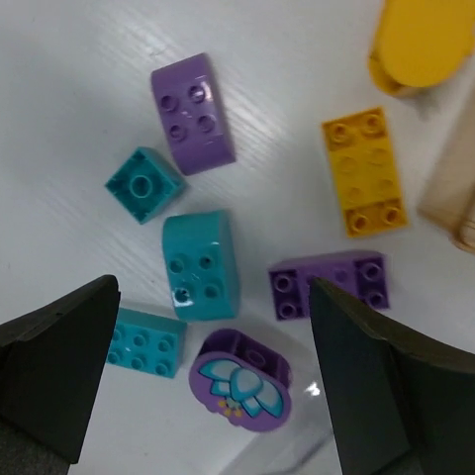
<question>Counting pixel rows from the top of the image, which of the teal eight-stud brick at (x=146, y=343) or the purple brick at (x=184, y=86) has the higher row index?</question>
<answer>The teal eight-stud brick.</answer>
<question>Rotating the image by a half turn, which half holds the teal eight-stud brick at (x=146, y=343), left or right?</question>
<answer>Right.</answer>
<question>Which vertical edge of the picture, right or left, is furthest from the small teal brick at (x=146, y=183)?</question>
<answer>Right.</answer>
